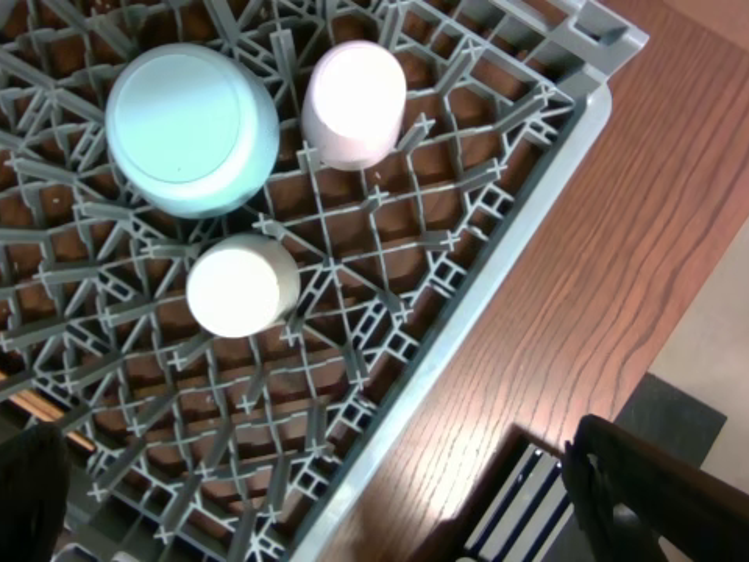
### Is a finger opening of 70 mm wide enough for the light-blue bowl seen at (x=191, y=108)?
No

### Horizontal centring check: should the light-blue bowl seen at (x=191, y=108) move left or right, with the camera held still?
Right

